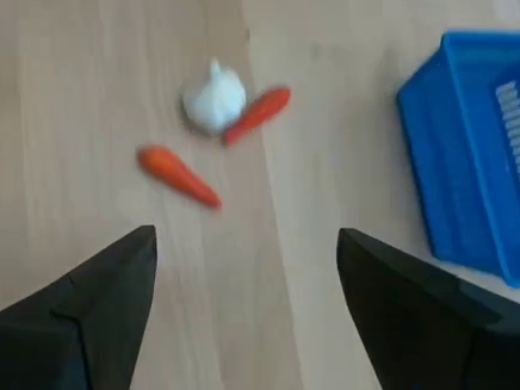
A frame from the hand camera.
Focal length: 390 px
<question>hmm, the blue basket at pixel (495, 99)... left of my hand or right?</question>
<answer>Should be right.</answer>
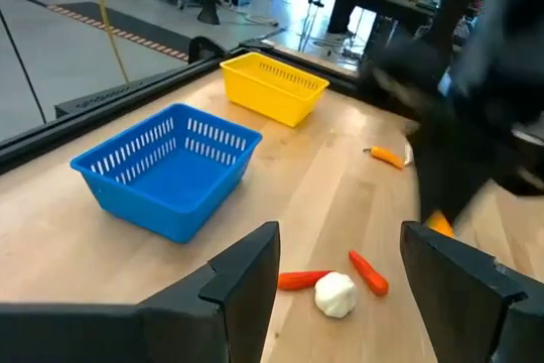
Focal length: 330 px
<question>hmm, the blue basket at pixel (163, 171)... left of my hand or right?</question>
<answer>Should be left.</answer>
